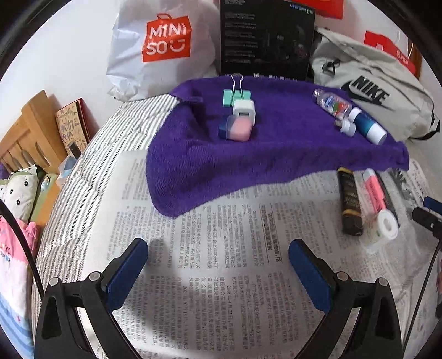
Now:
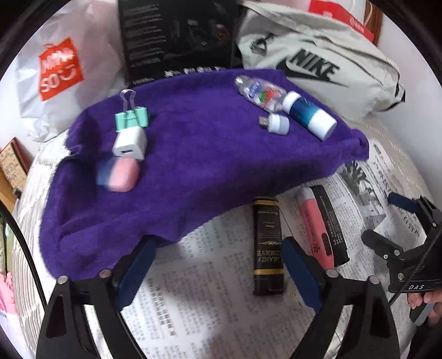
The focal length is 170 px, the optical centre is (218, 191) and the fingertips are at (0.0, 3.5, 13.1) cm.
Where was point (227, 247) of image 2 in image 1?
[322, 194]
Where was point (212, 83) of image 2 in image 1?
[296, 91]
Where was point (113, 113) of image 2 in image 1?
[219, 89]
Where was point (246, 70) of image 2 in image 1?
[319, 86]
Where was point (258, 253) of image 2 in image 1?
[345, 199]
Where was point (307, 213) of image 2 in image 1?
[371, 185]
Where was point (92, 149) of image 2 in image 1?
[203, 108]
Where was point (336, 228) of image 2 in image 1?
[390, 203]
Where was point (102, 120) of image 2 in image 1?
[207, 92]
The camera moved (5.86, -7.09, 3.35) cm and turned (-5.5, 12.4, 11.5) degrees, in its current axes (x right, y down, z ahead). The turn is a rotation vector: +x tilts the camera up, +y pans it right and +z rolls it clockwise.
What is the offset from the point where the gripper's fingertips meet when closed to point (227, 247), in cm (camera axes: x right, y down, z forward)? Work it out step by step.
Match in image 1: (322, 194)
Lens distortion: large, but it mostly cancels out here
Corrected for the turn = (322, 194) rotated by (5.5, -12.4, -11.5) degrees = (275, 163)
Disparity in y = 163 - 247 = -84 px
Pixels from centre = 163 - 191 = -28 px
Depth = (focal length × move down - pixels from centre × move ahead) / disparity = (170 × (-7.09) - (-28) × 3.35) / (-84) = (-1205.3 - (-93.8)) / (-84) = -1111.5 / (-84) = 13.2 cm
Right of the camera = (x - centre x) × depth / focal length = (227 - 218) × 13.2 / 170 = 0.7 cm
Down from the camera = (y - centre y) × depth / focal length = (247 - 191) × 13.2 / 170 = 4.3 cm
Offset = (right, down, depth) - fingertips = (0.7, 4.3, 13.2) - (0.0, 3.5, 13.1) = (0.7, 0.8, 0.1) cm
Between the fingers? maybe
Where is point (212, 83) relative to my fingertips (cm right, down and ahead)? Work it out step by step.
Match in image 1: (296, 91)
Lens distortion: too large to triangulate
Depth ≈ 22.9 cm
Right of the camera ≈ -0.9 cm
Down from the camera ≈ -17.1 cm
Offset = (right, down, depth) - fingertips = (-0.9, -17.1, 22.9) - (0.0, 3.5, 13.1) = (-0.9, -20.6, 9.8) cm
Between the fingers? no
